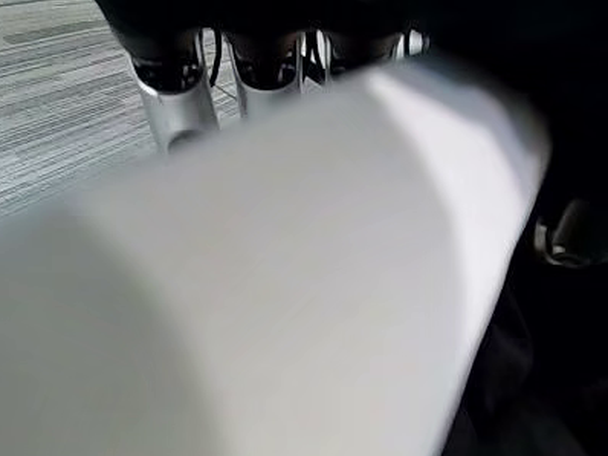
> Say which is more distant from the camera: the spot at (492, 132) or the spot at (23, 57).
The more distant is the spot at (23, 57).
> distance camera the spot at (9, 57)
That's 36.2 inches.
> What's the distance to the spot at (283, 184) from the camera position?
I'd estimate 2.3 inches.
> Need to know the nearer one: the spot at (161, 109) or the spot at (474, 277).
Should be the spot at (474, 277).
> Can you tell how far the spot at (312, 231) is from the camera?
2.2 inches, roughly.
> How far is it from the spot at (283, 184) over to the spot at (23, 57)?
It comes to 41.3 inches.
